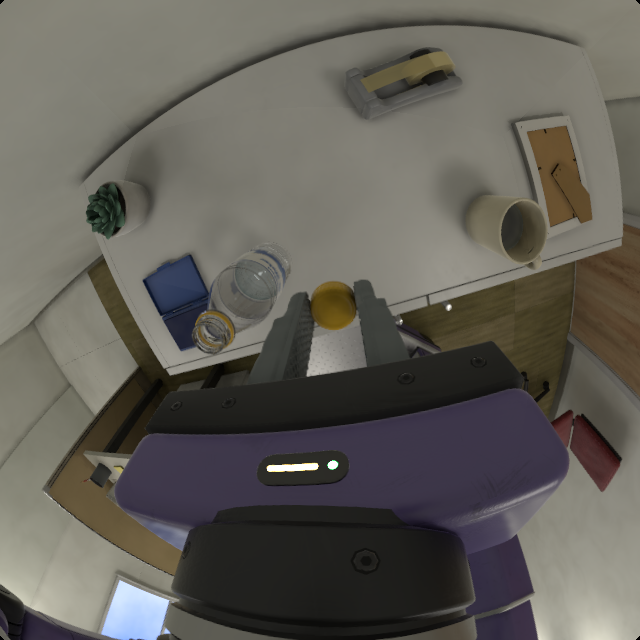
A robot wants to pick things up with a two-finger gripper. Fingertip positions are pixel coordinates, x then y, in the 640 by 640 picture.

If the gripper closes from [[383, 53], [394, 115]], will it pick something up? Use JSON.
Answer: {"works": true}

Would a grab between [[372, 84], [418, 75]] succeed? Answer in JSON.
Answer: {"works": false, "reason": "too_narrow"}

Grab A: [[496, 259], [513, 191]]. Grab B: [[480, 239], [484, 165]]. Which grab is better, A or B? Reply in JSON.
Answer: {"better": "A", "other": "slips"}

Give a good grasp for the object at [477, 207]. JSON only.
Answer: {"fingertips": [[485, 252], [496, 191]]}

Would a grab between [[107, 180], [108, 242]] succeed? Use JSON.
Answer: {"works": true}

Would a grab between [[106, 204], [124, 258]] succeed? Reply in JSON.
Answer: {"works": false, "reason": "finger_hits_object"}

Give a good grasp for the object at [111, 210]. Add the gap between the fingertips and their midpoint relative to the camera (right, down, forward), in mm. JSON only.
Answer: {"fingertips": [[102, 181], [117, 240]], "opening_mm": 89, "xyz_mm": [-288, -149, 270]}

